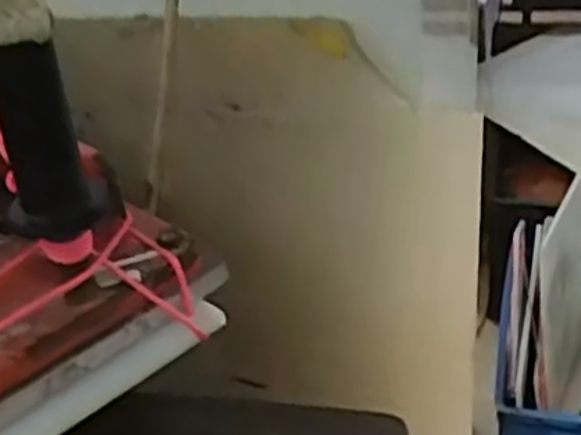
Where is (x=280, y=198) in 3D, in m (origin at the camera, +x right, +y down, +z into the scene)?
(-0.008, -0.015, 0.679)

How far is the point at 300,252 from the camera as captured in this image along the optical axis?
27.71 inches

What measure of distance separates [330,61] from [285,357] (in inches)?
10.53

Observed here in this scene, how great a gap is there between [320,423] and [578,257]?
1574 millimetres

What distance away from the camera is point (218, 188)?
690 millimetres

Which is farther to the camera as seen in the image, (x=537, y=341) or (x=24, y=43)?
(x=537, y=341)

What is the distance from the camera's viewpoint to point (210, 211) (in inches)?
27.50

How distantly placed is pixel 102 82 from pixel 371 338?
0.30 meters

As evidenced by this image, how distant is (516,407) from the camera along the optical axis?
1.64 meters

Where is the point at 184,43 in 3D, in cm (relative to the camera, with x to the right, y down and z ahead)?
(-7.8, -12.8, 64.5)

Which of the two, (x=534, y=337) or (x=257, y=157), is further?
(x=534, y=337)

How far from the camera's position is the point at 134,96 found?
0.68 meters

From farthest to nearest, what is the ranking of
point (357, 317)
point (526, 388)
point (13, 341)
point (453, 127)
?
point (526, 388) → point (357, 317) → point (453, 127) → point (13, 341)

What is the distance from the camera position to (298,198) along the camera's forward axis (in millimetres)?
676

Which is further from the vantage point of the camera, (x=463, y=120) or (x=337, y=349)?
(x=337, y=349)

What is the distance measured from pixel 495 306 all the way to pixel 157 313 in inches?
69.60

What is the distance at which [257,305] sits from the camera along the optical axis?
2.411 ft

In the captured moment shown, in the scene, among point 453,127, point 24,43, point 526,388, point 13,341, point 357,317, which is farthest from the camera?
point 526,388

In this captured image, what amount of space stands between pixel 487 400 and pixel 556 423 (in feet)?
0.78

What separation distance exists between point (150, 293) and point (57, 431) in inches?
3.26

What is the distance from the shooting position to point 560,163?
2147 mm

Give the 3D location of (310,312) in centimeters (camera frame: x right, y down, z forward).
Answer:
(1.7, 7.8, 73.1)

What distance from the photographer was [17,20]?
14.59 inches
